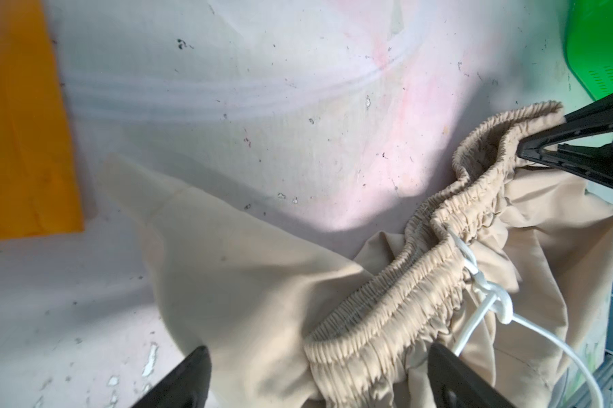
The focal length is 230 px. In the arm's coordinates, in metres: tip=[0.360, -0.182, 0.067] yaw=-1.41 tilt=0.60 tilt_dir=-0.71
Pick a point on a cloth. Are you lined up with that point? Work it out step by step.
Cloth: at (318, 329)
Where the gripper would land if lowered straight down: (291, 321)
Error right in the picture ≈ 0.014 m
Error up in the picture ≈ -0.006 m
Picture right, in the arm's axes = (cos(yaw), sin(yaw)) = (cos(-1.41), sin(-1.41)) = (0.160, -0.987)
Picture up, in the arm's axes = (-sin(yaw), cos(yaw)) = (0.987, 0.160)
Move = error right × picture right + error up × picture up = 0.014 × (0.160, -0.987) + (-0.006) × (0.987, 0.160) = (-0.004, -0.015) m
Goal = tip + move = (0.360, -0.182) + (-0.004, -0.015) = (0.356, -0.197) m
Distance to move = √((-0.004)² + (-0.015)²) = 0.016 m
Lined up (within 0.02 m)? 0.016 < 0.02, so yes
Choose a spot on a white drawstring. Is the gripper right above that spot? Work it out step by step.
White drawstring: at (491, 303)
Where the gripper would land if lowered straight down: (291, 321)
Error right in the picture ≈ 0.134 m
Error up in the picture ≈ -0.010 m (measured parallel to the ground, though from here the point appears above the landing spot)
Picture right, in the arm's axes = (cos(yaw), sin(yaw)) = (cos(-1.41), sin(-1.41)) = (0.160, -0.987)
Picture up, in the arm's axes = (-sin(yaw), cos(yaw)) = (0.987, 0.160)
Move = error right × picture right + error up × picture up = 0.134 × (0.160, -0.987) + (-0.010) × (0.987, 0.160) = (0.012, -0.134) m
Goal = tip + move = (0.360, -0.182) + (0.012, -0.134) = (0.372, -0.316) m
Distance to move = √(0.012² + (-0.134)²) = 0.135 m
Lined up (within 0.02 m)? 0.135 ≥ 0.02, so no
